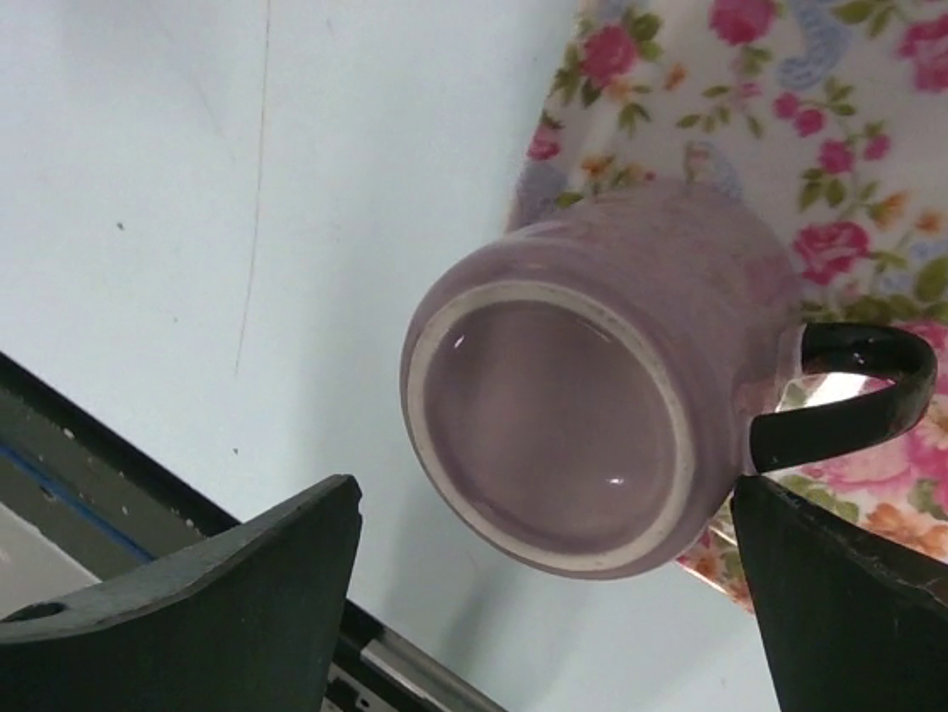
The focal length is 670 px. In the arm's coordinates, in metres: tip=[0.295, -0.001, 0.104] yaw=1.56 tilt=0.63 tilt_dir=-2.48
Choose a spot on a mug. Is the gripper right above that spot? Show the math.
Mug: at (598, 364)
Where the gripper would land: (555, 476)
Offset right in the picture ≈ 0.011 m
Offset up in the picture ≈ 0.030 m
Picture right, in the arm's axes = (cos(yaw), sin(yaw)) = (cos(1.56), sin(1.56)) = (0.011, 1.000)
Picture up, in the arm's axes = (-sin(yaw), cos(yaw)) = (-1.000, 0.011)
Move = offset right × picture right + offset up × picture up = 0.011 × (0.011, 1.000) + 0.030 × (-1.000, 0.011) = (-0.030, 0.011) m
New position = tip + move = (0.295, -0.001) + (-0.030, 0.011) = (0.265, 0.010) m
Length of the move = √((-0.030)² + 0.011²) = 0.032 m
Lined up (within 0.02 m)? 0.032 ≥ 0.02, so no
